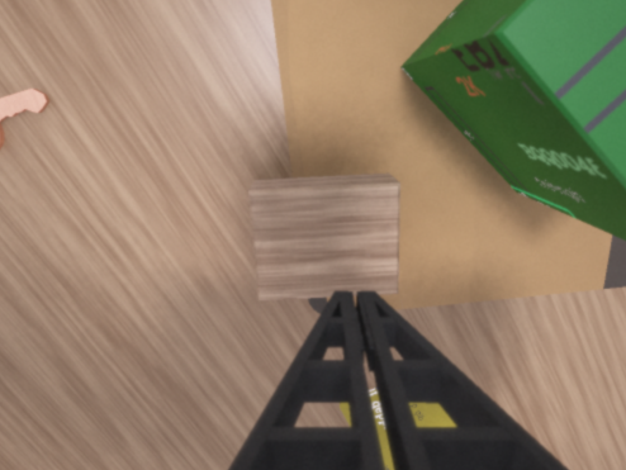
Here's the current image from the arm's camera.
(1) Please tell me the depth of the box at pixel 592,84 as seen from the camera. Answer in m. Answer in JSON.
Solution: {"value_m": 0.079}
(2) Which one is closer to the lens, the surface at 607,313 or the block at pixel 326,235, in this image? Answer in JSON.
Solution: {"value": "block at pixel 326,235"}
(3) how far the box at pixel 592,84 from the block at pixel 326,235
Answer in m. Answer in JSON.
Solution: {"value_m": 0.089}
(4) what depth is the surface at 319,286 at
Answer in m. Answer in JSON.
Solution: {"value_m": 0.156}
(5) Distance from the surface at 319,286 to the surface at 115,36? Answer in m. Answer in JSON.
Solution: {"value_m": 0.114}
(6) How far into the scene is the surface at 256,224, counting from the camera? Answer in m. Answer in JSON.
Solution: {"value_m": 0.149}
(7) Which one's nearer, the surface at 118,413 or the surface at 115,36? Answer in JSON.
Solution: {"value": "surface at 115,36"}
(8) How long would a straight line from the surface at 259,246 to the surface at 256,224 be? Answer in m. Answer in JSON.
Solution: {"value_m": 0.008}
